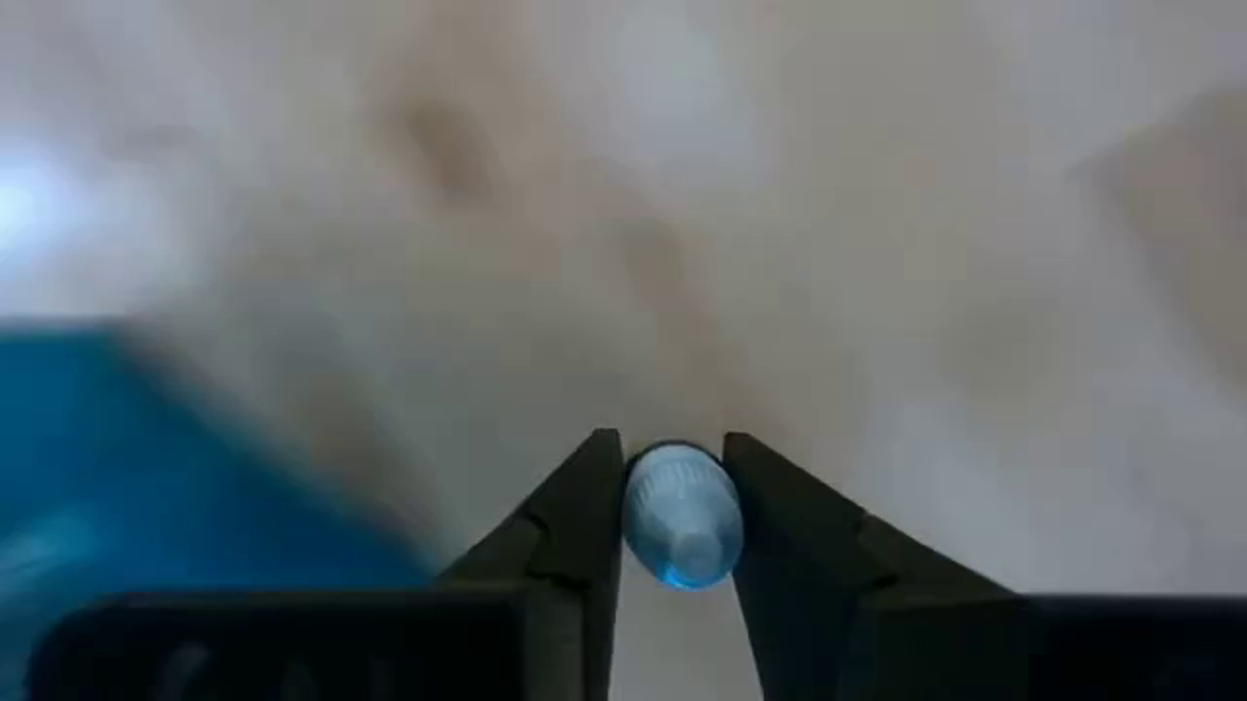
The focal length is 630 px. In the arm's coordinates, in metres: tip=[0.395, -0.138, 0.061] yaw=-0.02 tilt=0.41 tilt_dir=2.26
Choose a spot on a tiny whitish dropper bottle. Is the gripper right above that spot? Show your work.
Tiny whitish dropper bottle: pixel (682, 515)
Where the gripper would land: (686, 466)
Error right in the picture ≈ 0.004 m
Error up in the picture ≈ -0.001 m
Picture right, in the arm's axes = (cos(yaw), sin(yaw)) = (cos(-0.02), sin(-0.02)) = (1.000, -0.020)
Picture up, in the arm's axes = (-sin(yaw), cos(yaw)) = (0.020, 1.000)
Move = error right × picture right + error up × picture up = 0.004 × (1.000, -0.020) + (-0.001) × (0.020, 1.000) = (0.004, -0.001) m
New position = tip + move = (0.395, -0.138) + (0.004, -0.001) = (0.399, -0.139) m
Length of the move = √(0.004² + (-0.001)²) = 0.004 m
Lined up (within 0.02 m)? 0.004 < 0.02, so yes
